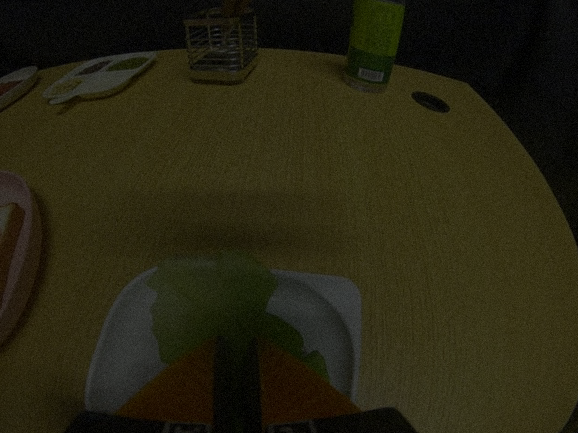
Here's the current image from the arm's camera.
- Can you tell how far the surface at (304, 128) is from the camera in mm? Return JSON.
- {"answer_mm": 294}
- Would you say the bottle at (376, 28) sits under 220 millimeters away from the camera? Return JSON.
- {"answer": false}
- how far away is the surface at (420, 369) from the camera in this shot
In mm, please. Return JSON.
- {"answer_mm": 150}
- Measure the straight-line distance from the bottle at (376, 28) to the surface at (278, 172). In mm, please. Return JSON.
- {"answer_mm": 243}
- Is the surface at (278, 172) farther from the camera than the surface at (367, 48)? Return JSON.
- {"answer": false}
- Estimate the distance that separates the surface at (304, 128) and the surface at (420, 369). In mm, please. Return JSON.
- {"answer_mm": 259}
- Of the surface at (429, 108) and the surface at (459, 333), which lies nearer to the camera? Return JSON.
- {"answer": "surface at (459, 333)"}
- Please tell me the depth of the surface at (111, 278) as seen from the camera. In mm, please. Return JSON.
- {"answer_mm": 176}
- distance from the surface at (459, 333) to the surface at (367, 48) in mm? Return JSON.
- {"answer_mm": 350}
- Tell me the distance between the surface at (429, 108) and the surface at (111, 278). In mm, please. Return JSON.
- {"answer_mm": 415}
